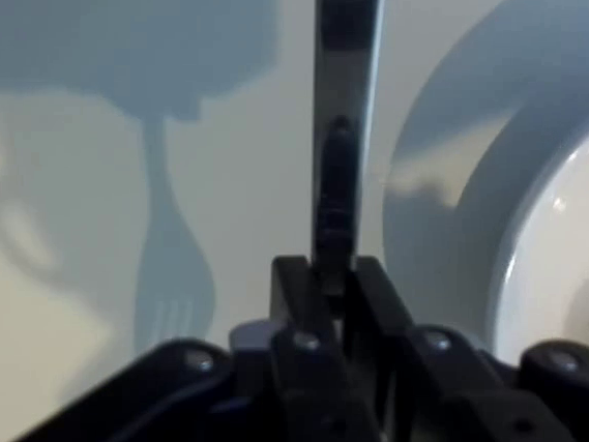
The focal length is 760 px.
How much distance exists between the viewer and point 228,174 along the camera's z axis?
0.27 meters

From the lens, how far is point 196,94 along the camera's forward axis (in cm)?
26.3

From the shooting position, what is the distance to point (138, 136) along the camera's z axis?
0.27m

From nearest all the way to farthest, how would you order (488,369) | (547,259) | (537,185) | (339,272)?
(488,369) < (339,272) < (537,185) < (547,259)

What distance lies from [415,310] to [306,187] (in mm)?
61

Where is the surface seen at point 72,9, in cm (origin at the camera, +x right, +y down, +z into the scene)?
(-7.6, -7.3, 25.4)

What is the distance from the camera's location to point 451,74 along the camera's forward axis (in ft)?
0.88

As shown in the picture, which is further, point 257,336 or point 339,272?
point 339,272

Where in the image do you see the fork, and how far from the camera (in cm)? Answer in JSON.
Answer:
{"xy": [349, 58], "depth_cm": 15.9}

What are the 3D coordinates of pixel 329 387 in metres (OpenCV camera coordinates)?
(0.005, 0.024, 0.109)

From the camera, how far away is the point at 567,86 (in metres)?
0.27

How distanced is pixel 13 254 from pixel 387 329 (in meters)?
0.18

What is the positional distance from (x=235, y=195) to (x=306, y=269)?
117 mm

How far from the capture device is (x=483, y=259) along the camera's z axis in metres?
0.28

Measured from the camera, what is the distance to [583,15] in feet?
0.87

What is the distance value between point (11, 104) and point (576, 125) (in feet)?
0.64

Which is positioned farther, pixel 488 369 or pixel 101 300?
pixel 101 300

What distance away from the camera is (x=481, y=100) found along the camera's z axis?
26.9 cm
